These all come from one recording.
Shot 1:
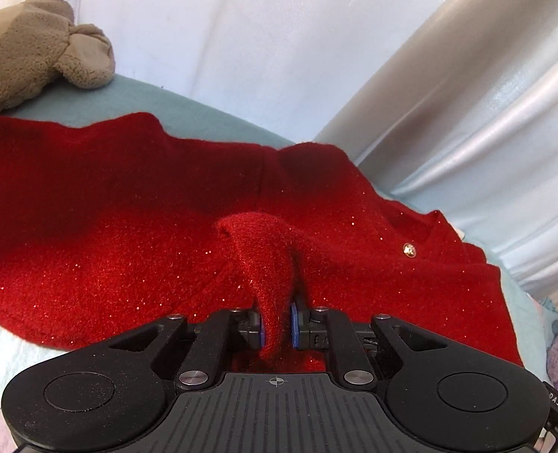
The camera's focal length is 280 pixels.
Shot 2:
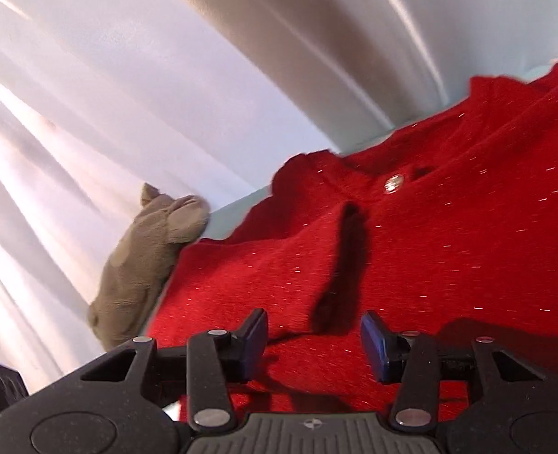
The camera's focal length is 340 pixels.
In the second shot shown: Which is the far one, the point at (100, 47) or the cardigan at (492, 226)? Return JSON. {"result": "point at (100, 47)"}
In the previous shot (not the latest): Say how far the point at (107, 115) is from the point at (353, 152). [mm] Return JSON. {"result_mm": 303}
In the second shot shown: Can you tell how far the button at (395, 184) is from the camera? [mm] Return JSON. {"result_mm": 263}
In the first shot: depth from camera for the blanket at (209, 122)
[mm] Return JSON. {"result_mm": 276}
